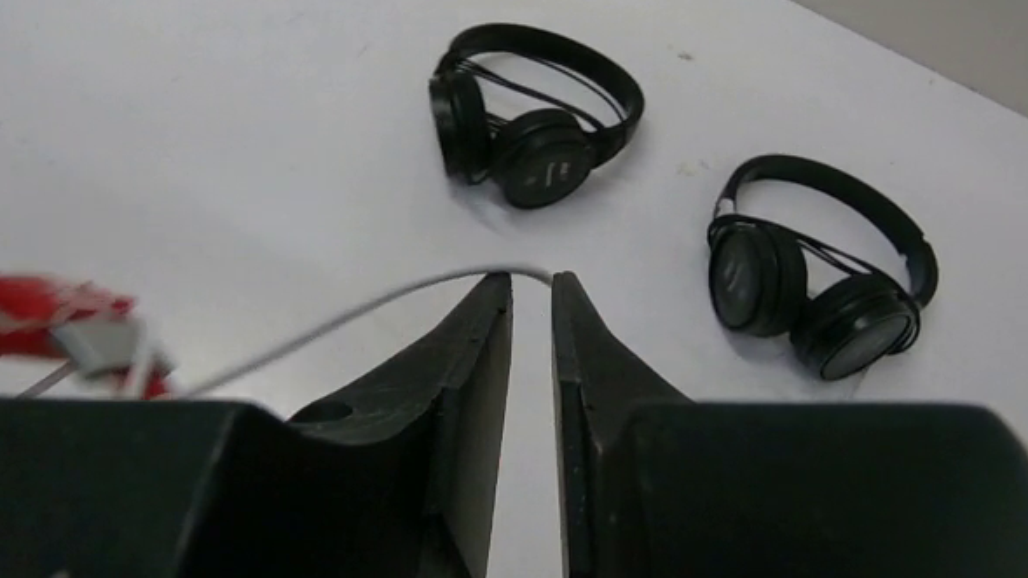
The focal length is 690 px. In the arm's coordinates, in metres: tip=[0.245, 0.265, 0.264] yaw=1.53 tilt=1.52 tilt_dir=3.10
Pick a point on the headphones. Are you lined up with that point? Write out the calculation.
Headphones: at (864, 318)
Going straight down, the gripper lands at: (494, 532)
Offset right in the image: about 0.199 m
Offset up in the image: about 0.104 m
Image right, in the arm's axes = (cos(yaw), sin(yaw)) = (cos(1.53), sin(1.53)) = (0.041, 0.999)
Image up, in the arm's axes = (-sin(yaw), cos(yaw)) = (-0.999, 0.041)
Move = offset right * image right + offset up * image up = 0.199 * (0.041, 0.999) + 0.104 * (-0.999, 0.041) = (-0.096, 0.203) m
Goal = tip + move = (0.245, 0.265) + (-0.096, 0.203) = (0.149, 0.468) m
Distance to move = sqrt((-0.096)^2 + 0.203^2) = 0.225 m
Lined up (within 0.02 m)? 0.225 >= 0.02, so no
